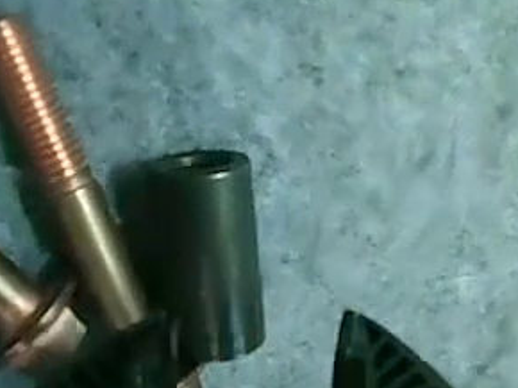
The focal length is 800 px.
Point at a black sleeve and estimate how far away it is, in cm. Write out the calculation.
Pixel: (200, 242)
Opposite edges: (175, 154), (223, 359)
Size in the image = √((223 - 175)² + (359 - 154)²) = 211 px
True size ≈ 3.6 cm
Distance from the camera = focal length × true size / size in the image = 800 × 3.6 / 211 = 13.6 cm
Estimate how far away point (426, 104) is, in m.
0.16
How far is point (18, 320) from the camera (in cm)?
13.0
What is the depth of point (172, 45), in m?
0.14
